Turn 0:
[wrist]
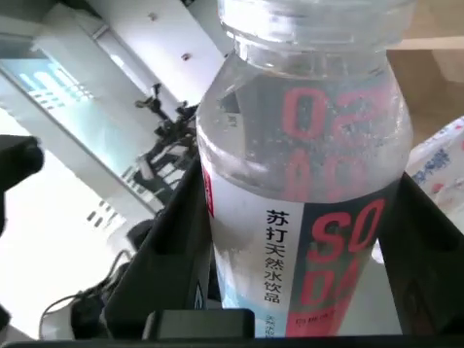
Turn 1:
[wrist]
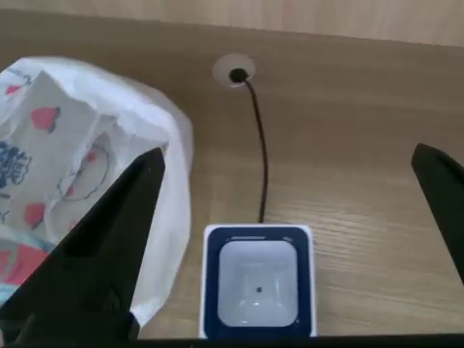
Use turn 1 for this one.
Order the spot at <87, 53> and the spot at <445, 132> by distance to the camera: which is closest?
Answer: spot at <445, 132>
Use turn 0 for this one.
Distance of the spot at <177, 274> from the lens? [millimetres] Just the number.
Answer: 78
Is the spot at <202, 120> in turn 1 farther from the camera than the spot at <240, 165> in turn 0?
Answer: Yes
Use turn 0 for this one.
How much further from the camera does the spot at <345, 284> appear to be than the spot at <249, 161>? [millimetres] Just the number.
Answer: 25
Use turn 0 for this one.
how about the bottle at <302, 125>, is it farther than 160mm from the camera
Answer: No
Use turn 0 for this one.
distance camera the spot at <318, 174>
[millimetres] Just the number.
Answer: 72
